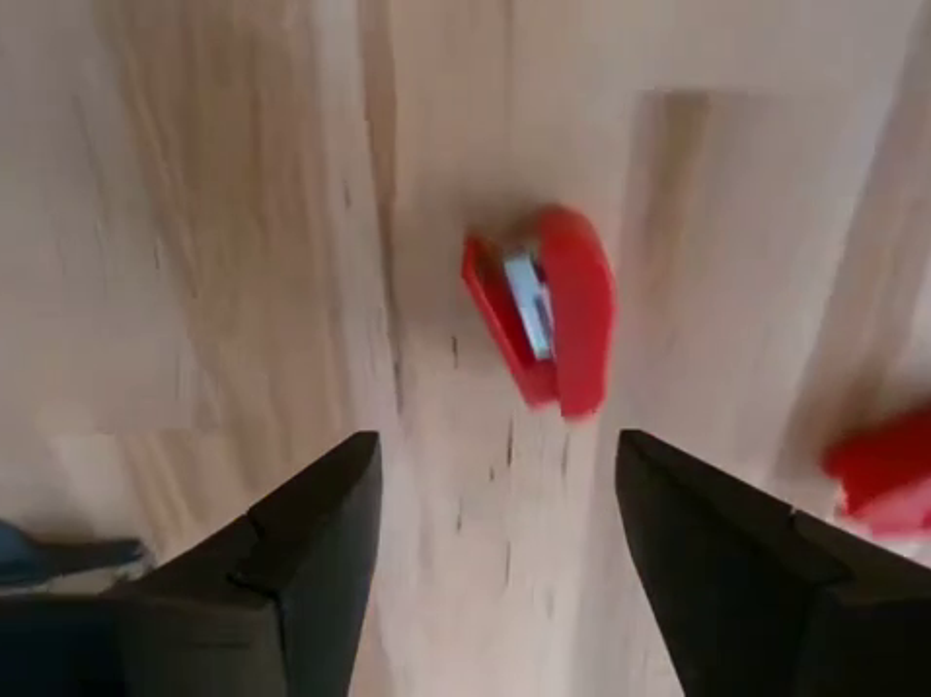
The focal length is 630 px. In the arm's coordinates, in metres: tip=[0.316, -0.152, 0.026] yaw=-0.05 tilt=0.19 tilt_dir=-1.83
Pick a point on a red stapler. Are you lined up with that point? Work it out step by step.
Red stapler: pixel (544, 306)
Going straight down, the gripper lands at: (503, 384)
Offset right in the image ≈ 0.006 m
Offset up in the image ≈ 0.017 m
Image right, in the arm's axes = (cos(yaw), sin(yaw)) = (cos(-0.05), sin(-0.05)) = (0.999, -0.050)
Image up, in the arm's axes = (-sin(yaw), cos(yaw)) = (0.050, 0.999)
Move = offset right × image right + offset up × image up = 0.006 × (0.999, -0.050) + 0.017 × (0.050, 0.999) = (0.007, 0.017) m
New position = tip + move = (0.316, -0.152) + (0.007, 0.017) = (0.323, -0.135) m
Distance to move = √(0.007² + 0.017²) = 0.018 m
Lined up (within 0.02 m)? 0.018 < 0.02, so yes
